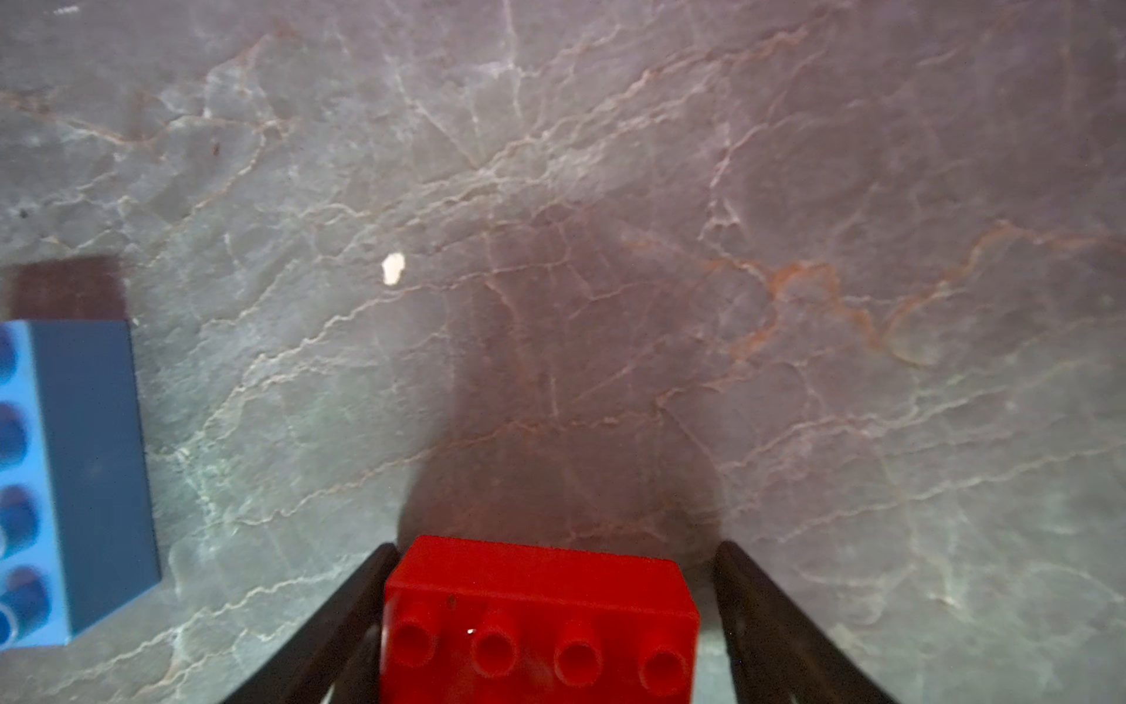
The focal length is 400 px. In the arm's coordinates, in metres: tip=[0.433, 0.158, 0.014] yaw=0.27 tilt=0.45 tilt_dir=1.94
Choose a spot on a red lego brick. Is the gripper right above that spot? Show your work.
Red lego brick: pixel (540, 615)
Going straight down, the gripper lands at: (558, 569)
Gap right in the image ≈ -0.002 m
Gap up in the image ≈ 0.003 m
Image right, in the arm's axes = (cos(yaw), sin(yaw)) = (cos(0.27), sin(0.27)) = (0.964, 0.267)
Image up, in the arm's axes = (-sin(yaw), cos(yaw)) = (-0.267, 0.964)
Move = gap right × image right + gap up × image up = -0.002 × (0.964, 0.267) + 0.003 × (-0.267, 0.964) = (-0.003, 0.002) m
Goal = tip + move = (0.433, 0.158) + (-0.003, 0.002) = (0.430, 0.160) m
Distance to move = √((-0.003)² + 0.002²) = 0.004 m
Lined up (within 0.02 m)? 0.004 < 0.02, so yes
